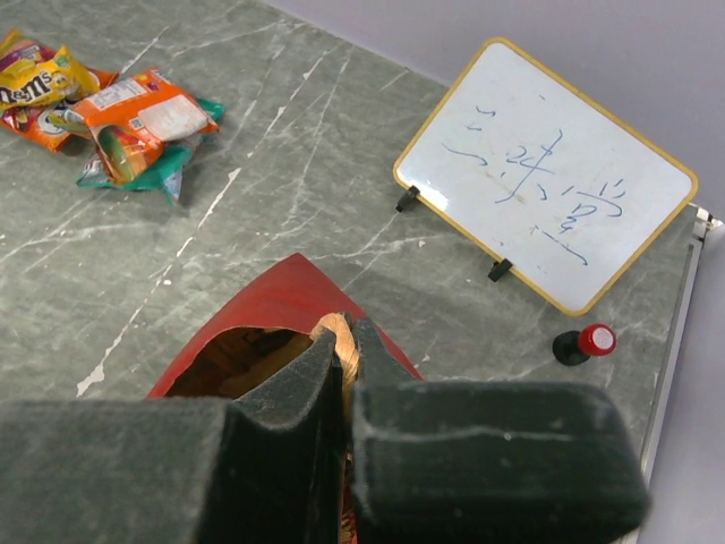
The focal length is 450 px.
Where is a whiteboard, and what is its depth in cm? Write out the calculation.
Pixel: (560, 192)
Edges: (444, 98), (640, 252)
Size in pixels = sqrt((640 - 444)^2 + (252 - 98)^2) = 249 px
True size: about 29.6 cm
Depth = focal length * true size / size in pixels = 450 * 29.6 / 249 = 53.5 cm
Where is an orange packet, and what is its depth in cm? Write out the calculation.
Pixel: (142, 112)
Edges: (97, 146), (187, 92)
Size in pixels = sqrt((187 - 97)^2 + (146 - 92)^2) = 105 px
True size: about 12.6 cm
Depth = focal length * true size / size in pixels = 450 * 12.6 / 105 = 54.0 cm
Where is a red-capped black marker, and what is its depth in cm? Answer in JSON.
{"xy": [574, 346], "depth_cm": 51.7}
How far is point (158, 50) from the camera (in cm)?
63.9
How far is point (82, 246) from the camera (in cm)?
53.1
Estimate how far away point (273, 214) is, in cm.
57.1
